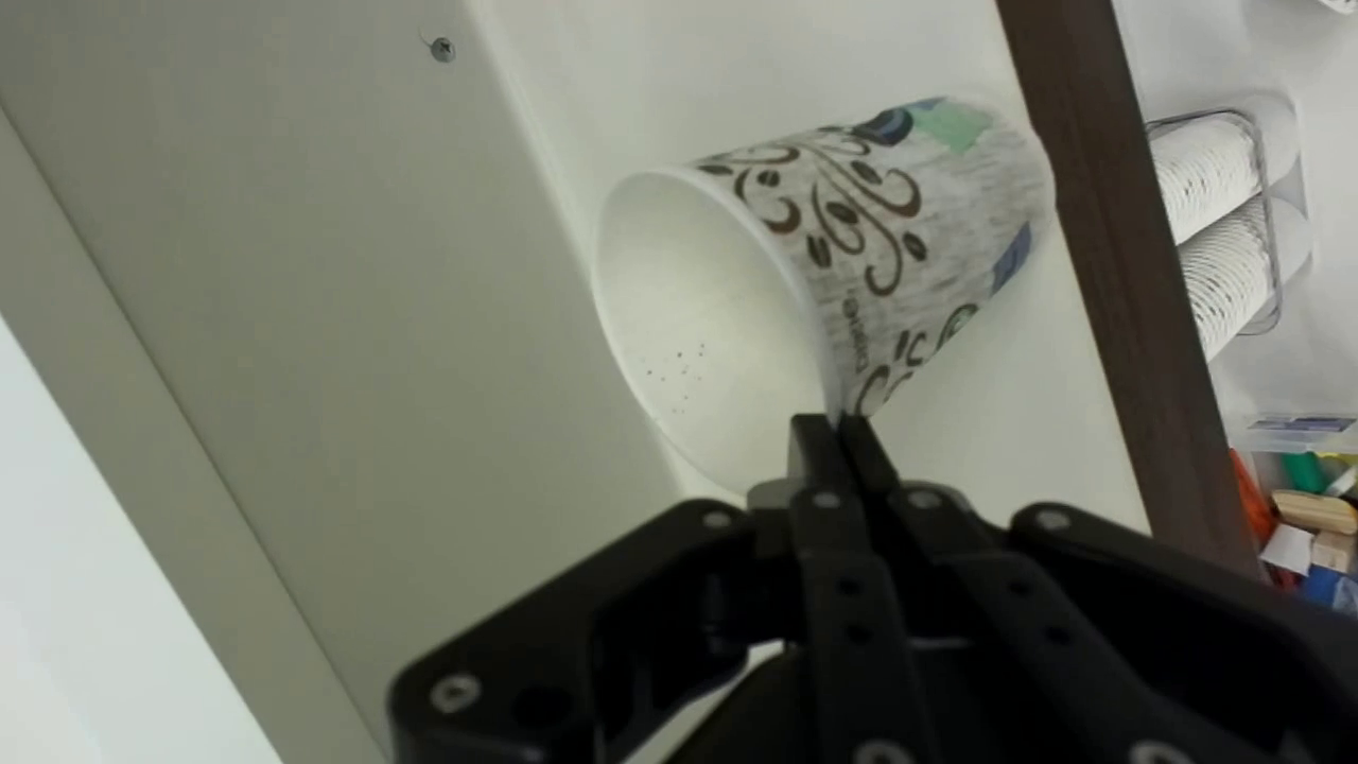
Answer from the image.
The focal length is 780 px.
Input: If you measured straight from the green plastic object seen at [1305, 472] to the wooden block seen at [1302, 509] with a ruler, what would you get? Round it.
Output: 5 centimeters.
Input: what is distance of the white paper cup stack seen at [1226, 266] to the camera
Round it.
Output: 69 centimeters.
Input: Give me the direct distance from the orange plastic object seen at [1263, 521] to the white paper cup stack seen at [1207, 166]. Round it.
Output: 48 centimeters.
